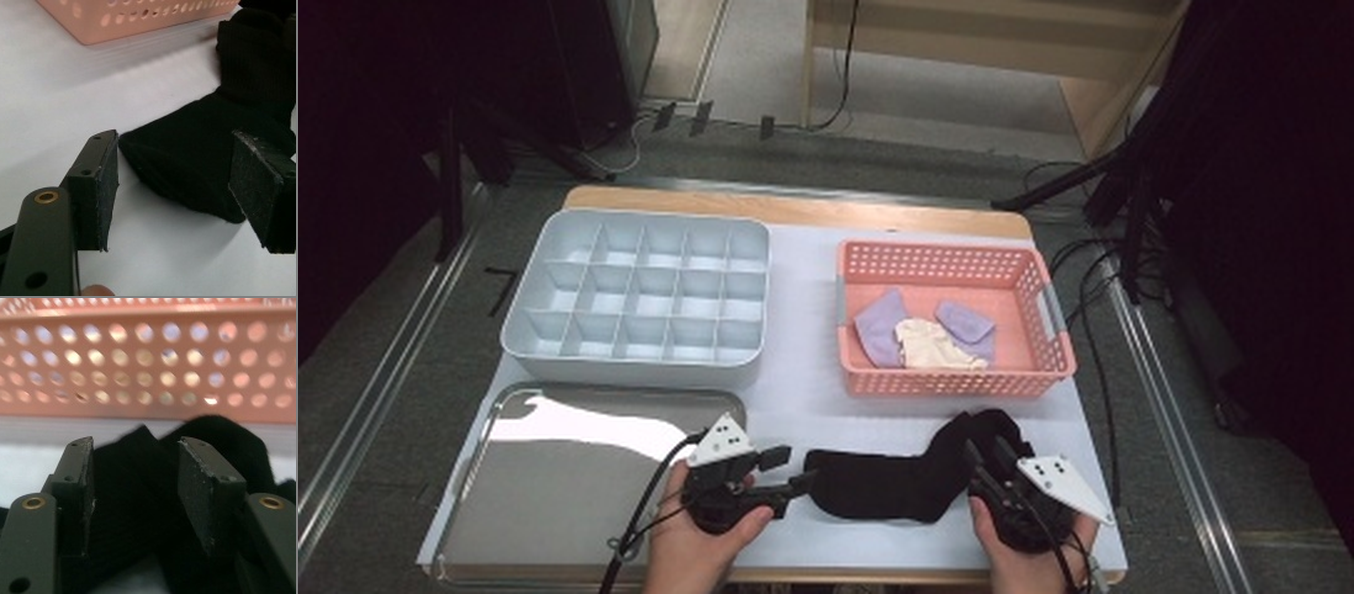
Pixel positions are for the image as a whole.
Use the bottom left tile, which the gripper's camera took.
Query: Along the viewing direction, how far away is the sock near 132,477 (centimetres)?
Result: 13.0 centimetres
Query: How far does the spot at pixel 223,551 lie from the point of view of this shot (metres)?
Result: 0.077 metres
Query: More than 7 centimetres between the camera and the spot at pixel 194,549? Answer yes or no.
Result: yes
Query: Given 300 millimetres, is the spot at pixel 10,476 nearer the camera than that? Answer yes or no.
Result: yes
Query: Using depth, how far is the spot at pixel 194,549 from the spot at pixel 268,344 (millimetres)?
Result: 117 millimetres
